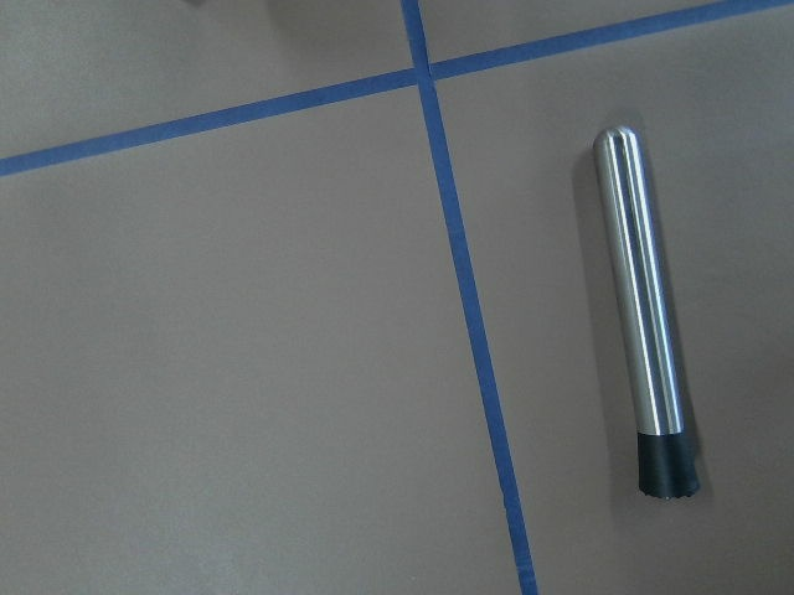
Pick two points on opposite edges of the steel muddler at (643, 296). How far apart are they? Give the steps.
Actual size ≈ 21.1 cm
Edge pixels: (621, 127), (671, 498)
Size in the image = √((671 - 621)² + (498 - 127)²) = 374 px
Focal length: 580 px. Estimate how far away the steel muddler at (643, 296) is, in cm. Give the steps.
Depth = focal length · actual size / size in the image = 580 · 21.1 / 374 = 32.7 cm
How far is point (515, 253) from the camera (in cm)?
34.0
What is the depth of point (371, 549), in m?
0.352
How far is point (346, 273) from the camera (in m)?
0.343
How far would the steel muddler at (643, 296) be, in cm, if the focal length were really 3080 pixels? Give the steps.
Depth = focal length · actual size / size in the image = 3080 · 21.1 / 374 = 173.8 cm
